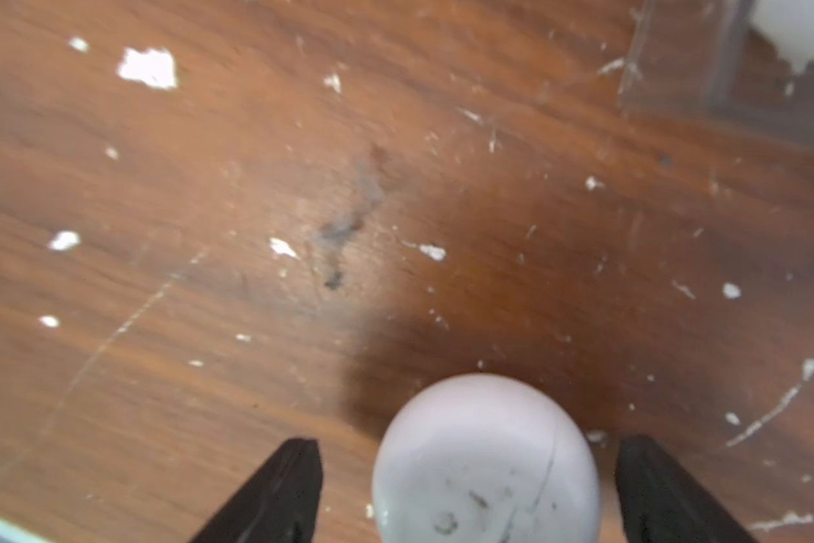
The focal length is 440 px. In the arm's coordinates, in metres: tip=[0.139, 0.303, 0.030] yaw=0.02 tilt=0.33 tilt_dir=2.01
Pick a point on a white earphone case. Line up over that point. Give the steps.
White earphone case: at (485, 491)
Going straight down, the gripper lands at: (453, 463)
Error right in the picture ≈ 0.008 m
Error up in the picture ≈ 0.002 m
Picture right, in the arm's axes = (cos(yaw), sin(yaw)) = (cos(0.02), sin(0.02)) = (1.000, 0.020)
Picture up, in the arm's axes = (-sin(yaw), cos(yaw)) = (-0.020, 1.000)
Move = error right * picture right + error up * picture up = 0.008 * (1.000, 0.020) + 0.002 * (-0.020, 1.000) = (0.008, 0.002) m
Target = tip + move = (0.139, 0.303) + (0.008, 0.002) = (0.147, 0.305) m
Distance to move = sqrt(0.008^2 + 0.002^2) = 0.008 m
Already lined up (within 0.02 m)? 0.008 < 0.02, so yes
